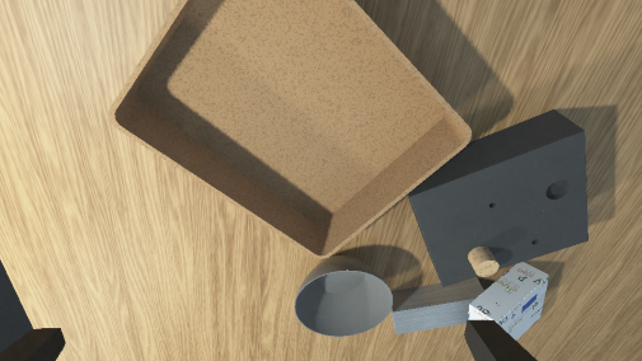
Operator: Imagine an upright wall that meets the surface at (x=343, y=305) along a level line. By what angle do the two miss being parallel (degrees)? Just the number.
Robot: 32
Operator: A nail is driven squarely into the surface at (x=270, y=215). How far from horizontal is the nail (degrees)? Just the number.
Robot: 1
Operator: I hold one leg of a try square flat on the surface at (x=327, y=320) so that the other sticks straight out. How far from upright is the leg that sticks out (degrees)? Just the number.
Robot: 67
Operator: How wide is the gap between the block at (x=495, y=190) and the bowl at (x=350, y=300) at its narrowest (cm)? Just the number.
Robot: 4.7
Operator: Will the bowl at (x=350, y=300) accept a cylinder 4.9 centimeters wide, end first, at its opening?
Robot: yes
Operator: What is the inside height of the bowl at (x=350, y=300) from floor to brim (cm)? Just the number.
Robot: 4.2
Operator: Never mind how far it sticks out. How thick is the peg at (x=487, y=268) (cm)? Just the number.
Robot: 2.0
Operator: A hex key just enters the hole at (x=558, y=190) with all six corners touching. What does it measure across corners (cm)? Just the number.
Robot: 1.9
